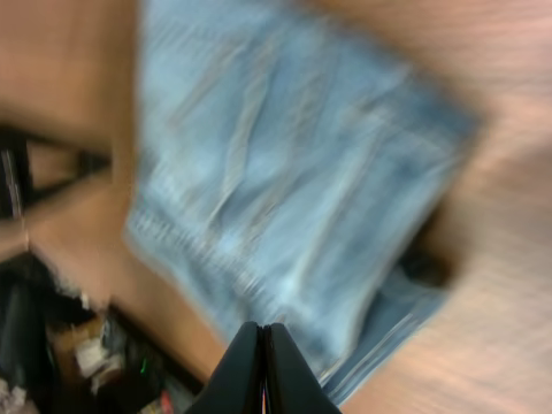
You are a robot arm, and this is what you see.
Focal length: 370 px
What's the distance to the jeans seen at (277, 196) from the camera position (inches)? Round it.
It's 10 inches away.

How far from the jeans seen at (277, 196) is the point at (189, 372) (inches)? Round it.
Estimated: 13 inches.

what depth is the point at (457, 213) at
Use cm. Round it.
Its depth is about 20 centimeters.

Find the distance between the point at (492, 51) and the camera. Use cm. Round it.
About 17 centimeters from the camera.

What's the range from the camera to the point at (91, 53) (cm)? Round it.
40 centimeters from the camera.

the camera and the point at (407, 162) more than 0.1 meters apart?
yep

